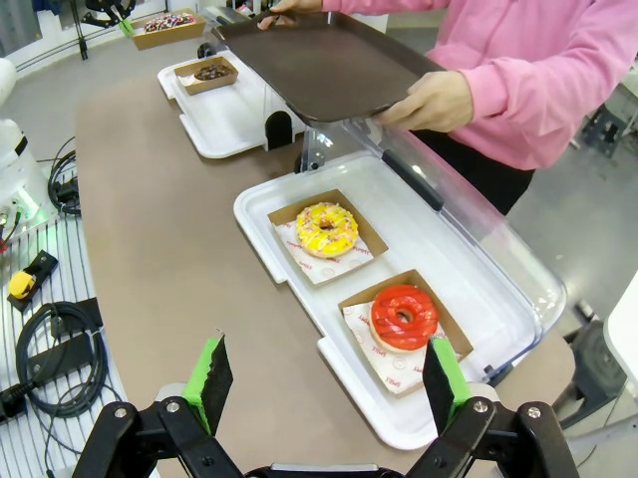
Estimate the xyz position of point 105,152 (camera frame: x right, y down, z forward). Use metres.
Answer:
(-0.460, -0.202, 0.662)

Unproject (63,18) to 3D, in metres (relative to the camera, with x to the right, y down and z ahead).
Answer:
(-2.679, -2.390, 2.509)

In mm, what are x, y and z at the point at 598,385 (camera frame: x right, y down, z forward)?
(967, 482, 916)

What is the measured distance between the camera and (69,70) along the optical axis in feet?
8.79

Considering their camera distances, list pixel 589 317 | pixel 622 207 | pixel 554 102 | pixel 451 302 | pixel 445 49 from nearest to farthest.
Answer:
pixel 554 102
pixel 451 302
pixel 445 49
pixel 589 317
pixel 622 207

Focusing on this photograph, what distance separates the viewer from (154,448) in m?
0.09

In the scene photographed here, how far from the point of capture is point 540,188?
2.09 meters

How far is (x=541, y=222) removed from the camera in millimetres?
1902

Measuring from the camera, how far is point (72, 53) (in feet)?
9.42

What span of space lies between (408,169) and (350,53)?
304 mm

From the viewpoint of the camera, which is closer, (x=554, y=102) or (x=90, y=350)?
(x=554, y=102)

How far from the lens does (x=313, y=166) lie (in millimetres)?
595

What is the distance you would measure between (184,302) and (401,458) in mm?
355

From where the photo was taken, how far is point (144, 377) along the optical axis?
0.41 meters

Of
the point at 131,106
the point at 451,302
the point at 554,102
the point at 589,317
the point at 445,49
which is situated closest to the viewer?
the point at 554,102

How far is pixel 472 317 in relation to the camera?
0.49 m

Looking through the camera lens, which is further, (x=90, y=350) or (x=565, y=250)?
(x=565, y=250)

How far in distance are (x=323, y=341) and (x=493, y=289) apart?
0.29 meters

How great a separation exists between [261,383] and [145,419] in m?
0.35

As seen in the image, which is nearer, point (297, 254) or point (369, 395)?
point (369, 395)

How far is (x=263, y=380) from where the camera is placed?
0.43 m

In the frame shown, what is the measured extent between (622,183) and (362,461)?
10.836ft

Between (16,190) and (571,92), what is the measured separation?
1.11 meters
